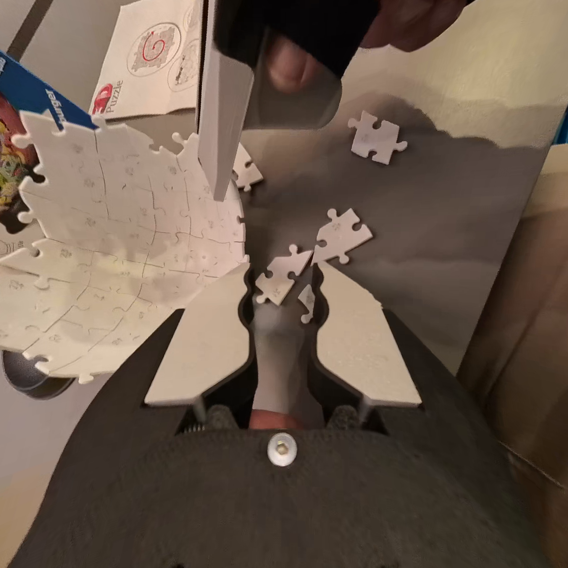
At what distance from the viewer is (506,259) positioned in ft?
0.461

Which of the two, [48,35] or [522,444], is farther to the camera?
[48,35]

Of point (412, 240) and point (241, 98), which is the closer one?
point (241, 98)

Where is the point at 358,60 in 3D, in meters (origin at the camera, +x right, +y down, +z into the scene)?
(0.053, -0.160, 0.170)

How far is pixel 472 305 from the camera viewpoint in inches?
4.89

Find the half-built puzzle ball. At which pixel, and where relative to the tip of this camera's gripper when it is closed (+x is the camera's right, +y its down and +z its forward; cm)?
[117,245], offset (-10.0, -1.2, 0.0)

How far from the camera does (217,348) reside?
0.249 ft

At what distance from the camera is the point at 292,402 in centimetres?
14.1

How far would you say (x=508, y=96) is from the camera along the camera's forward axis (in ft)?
0.451

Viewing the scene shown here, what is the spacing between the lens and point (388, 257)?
0.141m

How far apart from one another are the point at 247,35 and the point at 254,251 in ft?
0.351

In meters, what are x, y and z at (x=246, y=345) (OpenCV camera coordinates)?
(-0.012, 0.020, 0.077)

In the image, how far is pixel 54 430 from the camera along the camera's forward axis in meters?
0.187

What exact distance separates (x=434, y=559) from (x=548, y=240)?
0.175 meters

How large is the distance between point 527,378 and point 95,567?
181 millimetres

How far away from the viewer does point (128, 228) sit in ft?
0.468

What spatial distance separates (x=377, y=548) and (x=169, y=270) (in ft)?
0.488

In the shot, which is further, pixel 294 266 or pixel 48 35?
pixel 48 35
